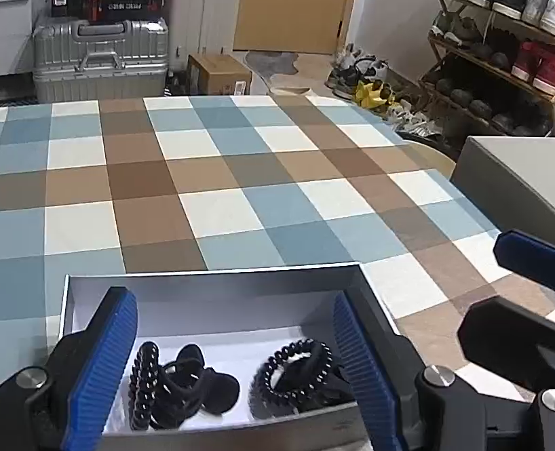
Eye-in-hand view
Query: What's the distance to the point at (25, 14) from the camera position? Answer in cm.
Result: approx. 118.2 cm
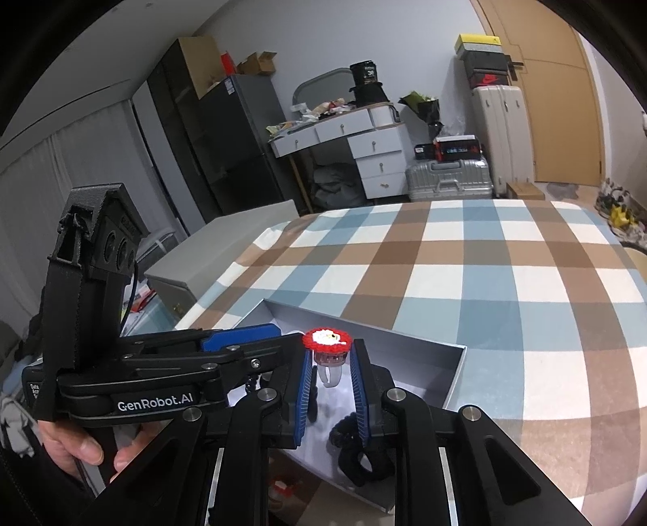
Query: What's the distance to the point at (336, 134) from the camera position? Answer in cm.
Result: approx. 141.9 cm
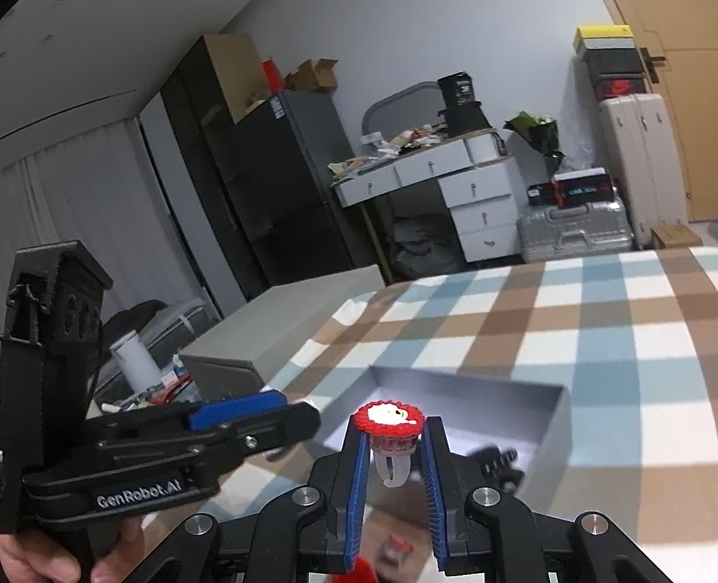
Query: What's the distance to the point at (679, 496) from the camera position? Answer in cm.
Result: approx. 12.2 cm
